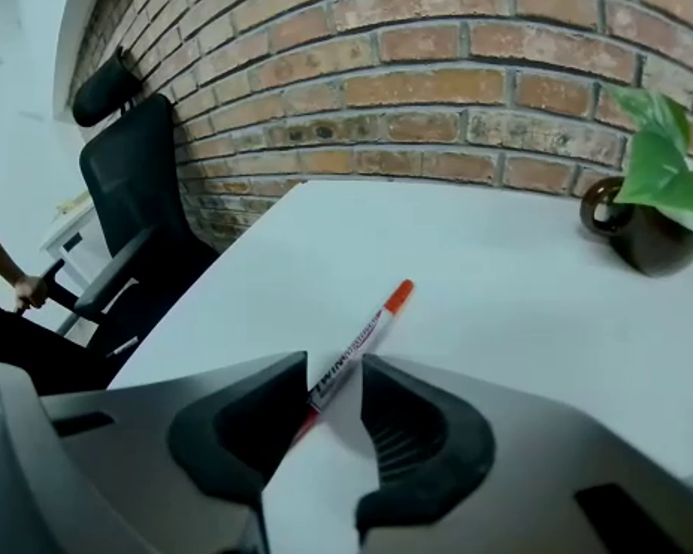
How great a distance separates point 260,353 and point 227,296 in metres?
0.065

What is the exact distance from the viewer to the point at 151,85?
14.88 inches

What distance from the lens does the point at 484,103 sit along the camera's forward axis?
223mm

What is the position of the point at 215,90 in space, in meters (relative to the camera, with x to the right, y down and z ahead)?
(-0.284, -0.397, 0.345)

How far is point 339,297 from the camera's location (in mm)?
156

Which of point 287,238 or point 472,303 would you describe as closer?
point 472,303

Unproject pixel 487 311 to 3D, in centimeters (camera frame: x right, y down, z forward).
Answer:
(8.7, 2.3, 12.9)

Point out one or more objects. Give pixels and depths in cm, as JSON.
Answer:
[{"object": "marker pen", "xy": [365, 332], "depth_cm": 13.2}, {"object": "white desk", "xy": [505, 265], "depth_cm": 14.8}]

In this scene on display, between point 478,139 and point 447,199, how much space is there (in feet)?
0.494

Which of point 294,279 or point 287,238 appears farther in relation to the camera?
point 287,238

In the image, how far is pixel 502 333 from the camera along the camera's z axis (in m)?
0.117

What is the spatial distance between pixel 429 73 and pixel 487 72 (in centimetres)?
7.8

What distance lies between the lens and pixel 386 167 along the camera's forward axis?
1.169 ft

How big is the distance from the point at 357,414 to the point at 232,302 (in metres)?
0.123

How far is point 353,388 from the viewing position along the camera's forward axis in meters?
0.114

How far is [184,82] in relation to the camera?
0.349 meters

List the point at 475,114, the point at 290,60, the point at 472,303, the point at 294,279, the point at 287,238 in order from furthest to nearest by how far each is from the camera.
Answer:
the point at 290,60 → the point at 475,114 → the point at 287,238 → the point at 294,279 → the point at 472,303

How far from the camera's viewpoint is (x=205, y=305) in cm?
16.9
